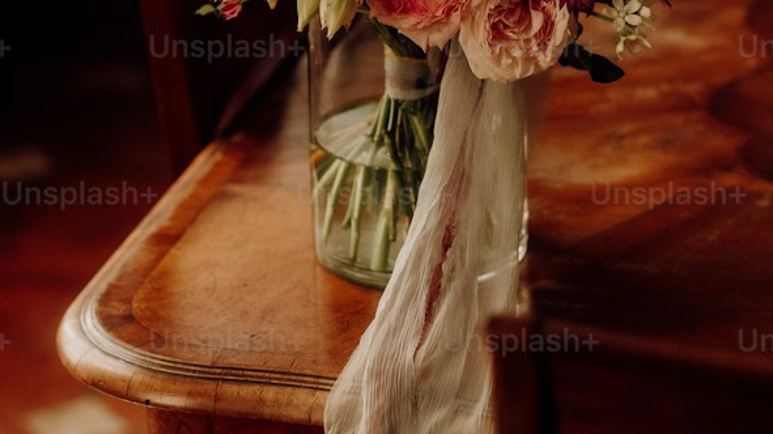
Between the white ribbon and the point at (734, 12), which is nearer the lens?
the white ribbon
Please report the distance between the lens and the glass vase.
2.04 m
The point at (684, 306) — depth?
2.01 m
